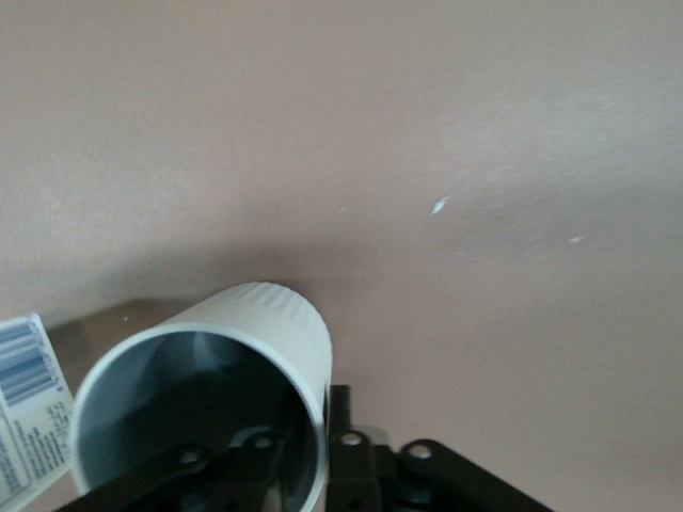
### What's the distance from my viewpoint to the spot at pixel 290,440? Answer in mm.
126 mm

### What's the length of the vector from the spot at pixel 466,412 to the spot at pixel 195,370? Answer in mm.
139 mm

### What's the straight distance from the spot at pixel 515,129 over to the spot at pixel 466,264? Answer in mm.
69 mm

### need distance the spot at pixel 290,440 to the spot at pixel 124,205
Answer in mm.
154 mm

### what is distance of the spot at pixel 466,412 to the camera
Answer in mm.
216 mm

### What's the range from the camera to the spot at pixel 188,46? Answer in mm.
201 mm

